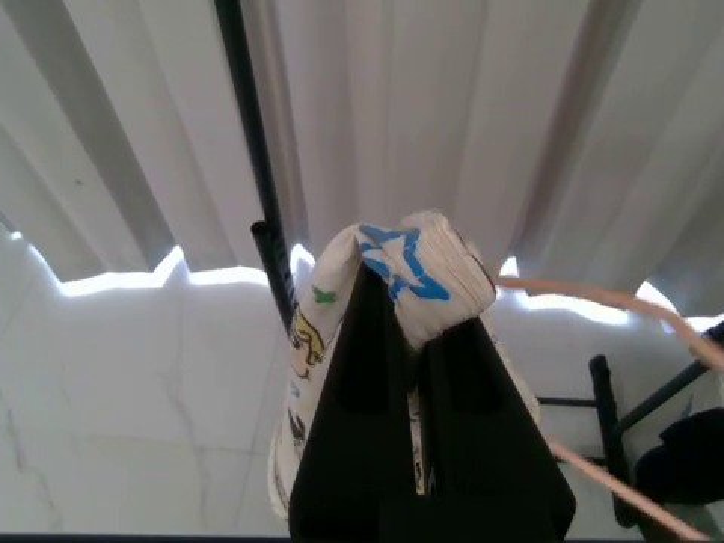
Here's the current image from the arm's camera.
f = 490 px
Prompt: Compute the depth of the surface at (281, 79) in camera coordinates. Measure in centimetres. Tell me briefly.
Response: Relative to the camera, the surface at (281, 79) sits at a depth of 94.3 cm.

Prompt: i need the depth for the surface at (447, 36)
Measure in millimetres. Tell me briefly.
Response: The surface at (447, 36) has a depth from the camera of 804 mm.

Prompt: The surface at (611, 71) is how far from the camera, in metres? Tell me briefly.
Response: Measured from the camera, the surface at (611, 71) is 0.830 m away.

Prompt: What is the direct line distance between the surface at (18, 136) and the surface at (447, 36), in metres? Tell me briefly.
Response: A string stretched from the surface at (18, 136) to the surface at (447, 36) would measure 0.904 m.

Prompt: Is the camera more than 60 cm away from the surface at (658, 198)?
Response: yes

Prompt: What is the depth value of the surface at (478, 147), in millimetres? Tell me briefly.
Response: The surface at (478, 147) is at a depth of 971 mm.

